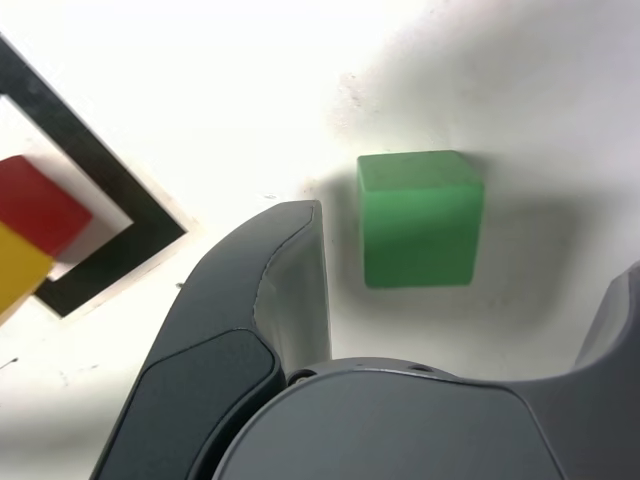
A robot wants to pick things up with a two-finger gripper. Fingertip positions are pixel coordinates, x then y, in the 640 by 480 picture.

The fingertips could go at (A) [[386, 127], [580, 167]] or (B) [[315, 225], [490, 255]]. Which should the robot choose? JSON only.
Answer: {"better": "B", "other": "slips"}

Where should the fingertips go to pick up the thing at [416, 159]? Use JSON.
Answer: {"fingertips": [[333, 209], [486, 202]]}

